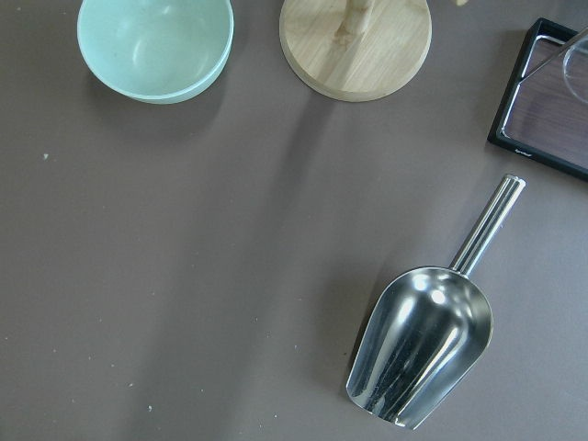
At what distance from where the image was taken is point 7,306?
391mm

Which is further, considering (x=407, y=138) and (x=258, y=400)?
(x=407, y=138)

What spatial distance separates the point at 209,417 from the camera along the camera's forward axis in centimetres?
38.1

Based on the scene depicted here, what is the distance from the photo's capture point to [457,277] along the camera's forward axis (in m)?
0.35

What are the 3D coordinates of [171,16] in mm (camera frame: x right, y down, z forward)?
(-119, -194, 408)

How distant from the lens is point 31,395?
382 millimetres

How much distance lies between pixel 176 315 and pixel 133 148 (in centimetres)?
16.5

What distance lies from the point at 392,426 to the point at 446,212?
202 mm

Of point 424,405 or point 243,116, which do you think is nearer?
point 424,405

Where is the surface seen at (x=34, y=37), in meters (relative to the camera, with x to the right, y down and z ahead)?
(-0.260, -0.182, 0.421)

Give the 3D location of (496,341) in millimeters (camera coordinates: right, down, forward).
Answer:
(185, 112, 390)

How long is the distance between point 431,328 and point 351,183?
0.489ft

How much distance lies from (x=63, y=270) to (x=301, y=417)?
10.12 inches

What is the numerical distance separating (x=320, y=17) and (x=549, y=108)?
9.40 inches

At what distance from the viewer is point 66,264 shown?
396 millimetres

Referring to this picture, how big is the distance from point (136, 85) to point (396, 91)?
247 millimetres

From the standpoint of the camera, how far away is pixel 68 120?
41.2cm

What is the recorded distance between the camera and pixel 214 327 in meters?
0.39

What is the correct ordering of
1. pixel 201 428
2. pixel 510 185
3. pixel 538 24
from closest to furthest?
1. pixel 510 185
2. pixel 201 428
3. pixel 538 24

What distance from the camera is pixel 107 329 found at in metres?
0.39

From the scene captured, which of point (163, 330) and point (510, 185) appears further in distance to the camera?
point (163, 330)

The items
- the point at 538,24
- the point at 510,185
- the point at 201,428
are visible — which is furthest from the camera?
the point at 538,24

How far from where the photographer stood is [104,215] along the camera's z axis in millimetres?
401
